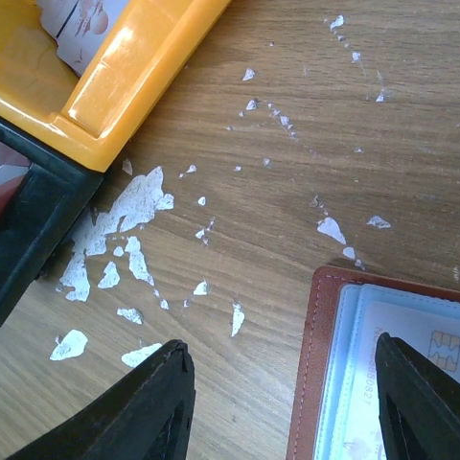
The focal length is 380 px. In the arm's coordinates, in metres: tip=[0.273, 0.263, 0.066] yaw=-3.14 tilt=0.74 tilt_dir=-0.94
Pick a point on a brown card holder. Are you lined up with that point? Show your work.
Brown card holder: at (330, 280)
Where the gripper would land if it went straight down: (342, 336)
Error right in the picture ≈ -0.006 m
Error up in the picture ≈ 0.020 m
Picture right, in the arm's axes = (cos(yaw), sin(yaw)) = (cos(-3.14), sin(-3.14)) = (-1.000, -0.002)
Picture up, in the arm's axes = (-sin(yaw), cos(yaw)) = (0.002, -1.000)
Move = error right × picture right + error up × picture up = -0.006 × (-1.000, -0.002) + 0.020 × (0.002, -1.000) = (0.006, -0.020) m
Target = tip + move = (0.273, 0.263) + (0.006, -0.020) = (0.279, 0.243) m
Length of the move = √(0.006² + (-0.020)²) = 0.021 m
Lined up (within 0.02 m)? 0.021 ≥ 0.02, so no
